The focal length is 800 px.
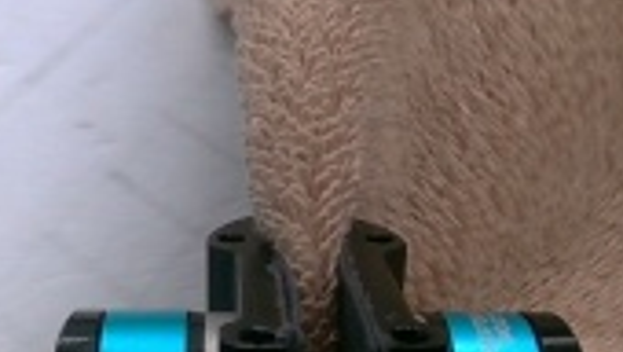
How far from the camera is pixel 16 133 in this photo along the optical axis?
17.2 centimetres

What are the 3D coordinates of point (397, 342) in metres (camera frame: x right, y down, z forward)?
(0.008, 0.017, 0.079)

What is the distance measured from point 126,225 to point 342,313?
8.0 centimetres

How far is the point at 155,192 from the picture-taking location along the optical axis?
0.552ft

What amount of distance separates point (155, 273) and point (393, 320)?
0.085 metres

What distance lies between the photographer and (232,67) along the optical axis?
191 mm

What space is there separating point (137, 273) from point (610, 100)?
10.3 centimetres

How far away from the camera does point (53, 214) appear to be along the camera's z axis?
0.162 metres

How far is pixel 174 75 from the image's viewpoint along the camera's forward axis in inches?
7.37

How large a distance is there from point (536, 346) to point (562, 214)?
0.082m

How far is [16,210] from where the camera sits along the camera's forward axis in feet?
0.528

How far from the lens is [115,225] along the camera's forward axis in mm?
162

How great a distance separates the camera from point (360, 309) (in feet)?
0.281

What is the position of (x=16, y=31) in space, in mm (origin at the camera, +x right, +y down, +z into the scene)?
(-72, -35, 189)
